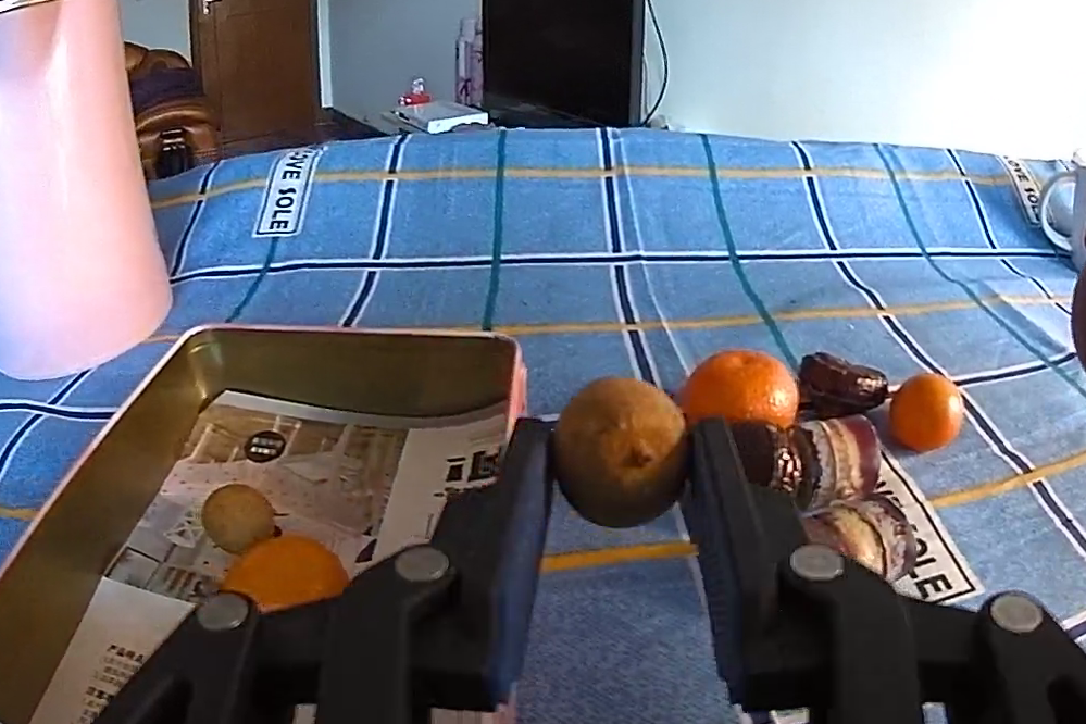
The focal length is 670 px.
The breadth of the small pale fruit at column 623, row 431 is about 2.2 centimetres.
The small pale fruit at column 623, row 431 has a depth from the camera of 10.8 centimetres.
